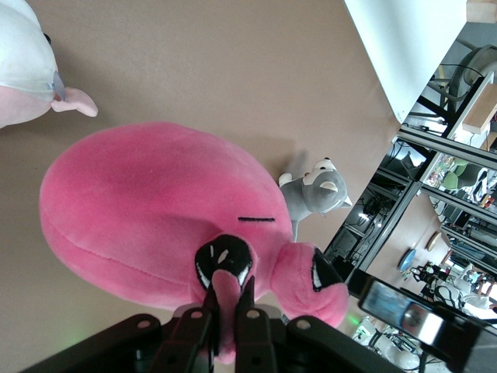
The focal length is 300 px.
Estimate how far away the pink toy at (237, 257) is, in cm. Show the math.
Actual size ~ 20.8 cm
Opposite edges: (62, 154), (342, 319)
Size in pixels = sqrt((342 - 62)**2 + (319 - 154)**2) = 325 px
Depth = focal length * actual size / size in pixels = 300 * 20.8 / 325 = 19.2 cm
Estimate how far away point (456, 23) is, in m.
1.022
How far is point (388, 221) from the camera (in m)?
1.649
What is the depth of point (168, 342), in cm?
9.5
